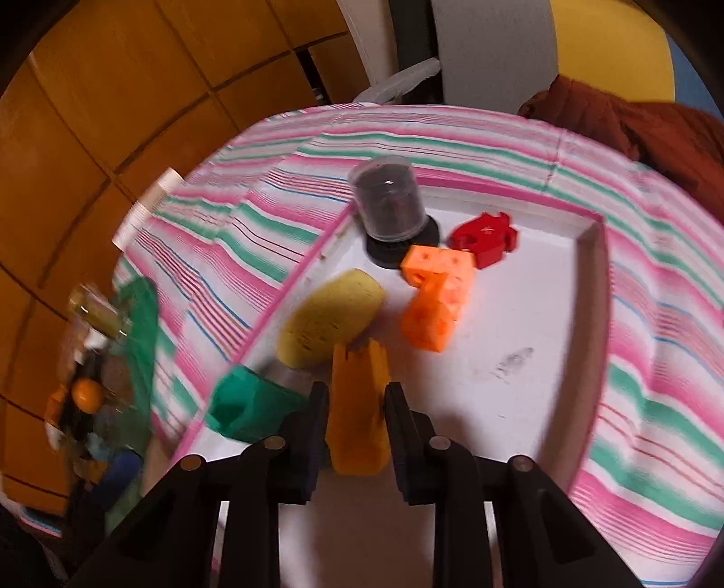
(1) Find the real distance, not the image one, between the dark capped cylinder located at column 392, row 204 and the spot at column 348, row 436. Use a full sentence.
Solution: The Euclidean distance from the dark capped cylinder located at column 392, row 204 to the spot at column 348, row 436 measures 5.2 inches.
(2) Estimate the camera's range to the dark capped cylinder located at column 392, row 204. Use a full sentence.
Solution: The dark capped cylinder located at column 392, row 204 has a depth from the camera of 6.3 inches.
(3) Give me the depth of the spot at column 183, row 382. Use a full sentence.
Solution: The distance between the lens and the spot at column 183, row 382 is 7.9 inches.
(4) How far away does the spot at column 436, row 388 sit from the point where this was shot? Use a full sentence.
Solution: The distance between the camera and the spot at column 436, row 388 comes out to 5.6 inches.
